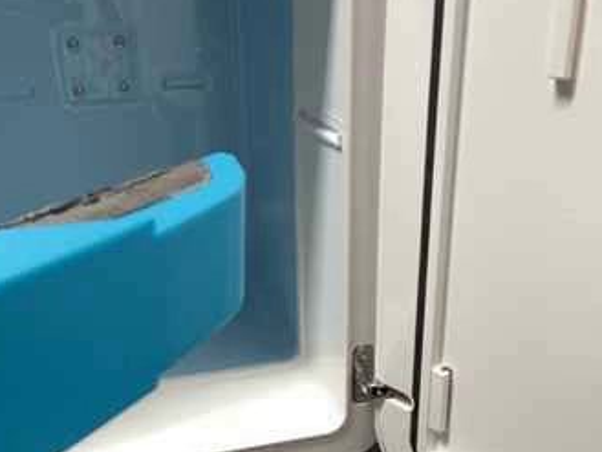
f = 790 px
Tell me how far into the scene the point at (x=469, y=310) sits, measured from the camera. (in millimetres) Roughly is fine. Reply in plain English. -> The depth is 367 mm.
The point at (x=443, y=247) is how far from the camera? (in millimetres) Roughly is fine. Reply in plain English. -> Maybe 368 mm.
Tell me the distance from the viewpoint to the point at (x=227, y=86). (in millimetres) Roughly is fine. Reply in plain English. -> It's roughly 562 mm from the lens.
